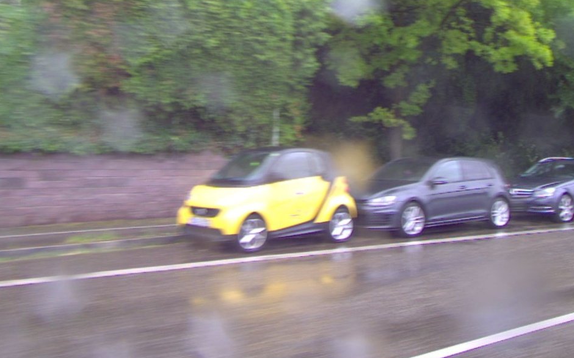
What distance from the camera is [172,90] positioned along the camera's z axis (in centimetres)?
1187

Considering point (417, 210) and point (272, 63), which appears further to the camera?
point (272, 63)

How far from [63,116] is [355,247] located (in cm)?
582

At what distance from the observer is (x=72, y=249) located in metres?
8.39

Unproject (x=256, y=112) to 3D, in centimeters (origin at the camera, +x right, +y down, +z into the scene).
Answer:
(-70, -144, 1343)

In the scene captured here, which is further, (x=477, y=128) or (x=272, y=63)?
(x=477, y=128)

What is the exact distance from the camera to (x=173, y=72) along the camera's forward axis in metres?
11.6

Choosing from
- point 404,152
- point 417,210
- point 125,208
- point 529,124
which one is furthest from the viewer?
point 529,124

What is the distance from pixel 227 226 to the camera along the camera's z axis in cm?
859

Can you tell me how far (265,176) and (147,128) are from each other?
4.00 m

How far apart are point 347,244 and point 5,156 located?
607 centimetres

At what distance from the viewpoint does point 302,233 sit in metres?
10.1

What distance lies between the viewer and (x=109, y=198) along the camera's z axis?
38.3 feet

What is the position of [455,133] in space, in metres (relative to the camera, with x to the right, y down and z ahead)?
(6.41, -1.67, 23.27)

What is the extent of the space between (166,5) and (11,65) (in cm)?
299

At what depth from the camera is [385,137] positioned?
23.1 metres

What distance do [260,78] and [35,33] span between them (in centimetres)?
476

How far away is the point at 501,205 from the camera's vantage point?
12657 mm

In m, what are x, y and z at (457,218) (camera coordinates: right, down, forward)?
(3.65, 0.79, 13.20)

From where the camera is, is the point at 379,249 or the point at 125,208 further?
the point at 125,208

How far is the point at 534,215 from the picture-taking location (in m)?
14.0

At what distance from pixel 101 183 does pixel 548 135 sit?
22.5m

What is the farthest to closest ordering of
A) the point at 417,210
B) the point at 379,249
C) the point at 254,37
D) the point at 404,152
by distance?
the point at 404,152 → the point at 254,37 → the point at 417,210 → the point at 379,249
